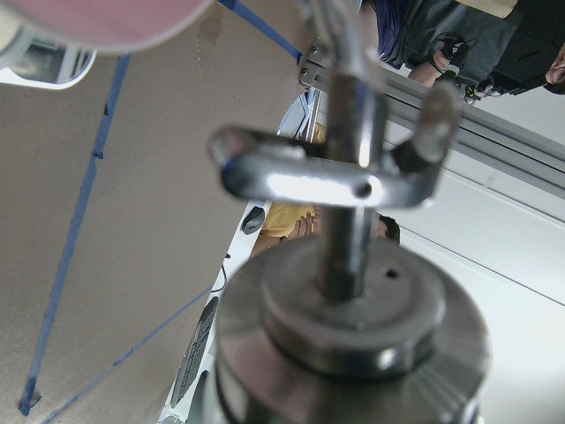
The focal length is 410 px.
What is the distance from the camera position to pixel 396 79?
55.3 cm

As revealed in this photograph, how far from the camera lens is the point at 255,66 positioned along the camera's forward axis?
0.444 m

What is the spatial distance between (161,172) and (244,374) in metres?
0.269

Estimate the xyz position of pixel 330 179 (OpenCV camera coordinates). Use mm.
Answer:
(12, -8, 107)

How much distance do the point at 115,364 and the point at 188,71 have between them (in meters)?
0.339

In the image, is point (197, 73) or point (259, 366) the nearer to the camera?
point (259, 366)

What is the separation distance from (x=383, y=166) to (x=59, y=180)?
20.7cm

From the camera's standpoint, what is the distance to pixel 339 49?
10.5 centimetres

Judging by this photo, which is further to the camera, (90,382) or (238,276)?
(90,382)

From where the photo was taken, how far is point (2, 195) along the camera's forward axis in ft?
0.691

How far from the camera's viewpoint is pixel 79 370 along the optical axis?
389mm

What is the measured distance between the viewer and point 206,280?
0.662m

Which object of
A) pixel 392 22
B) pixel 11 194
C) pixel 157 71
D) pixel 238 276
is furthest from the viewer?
pixel 392 22

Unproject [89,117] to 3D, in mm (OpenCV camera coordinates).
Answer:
(-116, -55, 244)

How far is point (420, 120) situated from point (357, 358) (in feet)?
0.243

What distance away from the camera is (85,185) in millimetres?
270

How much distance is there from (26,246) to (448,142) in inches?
9.52

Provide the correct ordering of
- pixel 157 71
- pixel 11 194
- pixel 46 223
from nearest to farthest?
pixel 11 194 < pixel 46 223 < pixel 157 71

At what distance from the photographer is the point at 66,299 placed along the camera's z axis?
31.4 centimetres

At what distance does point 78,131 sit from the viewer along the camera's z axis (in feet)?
0.789

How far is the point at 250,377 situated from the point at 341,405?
2.7 cm

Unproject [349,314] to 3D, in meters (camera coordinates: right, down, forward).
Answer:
(0.020, 0.032, 0.128)

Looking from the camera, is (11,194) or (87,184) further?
(87,184)
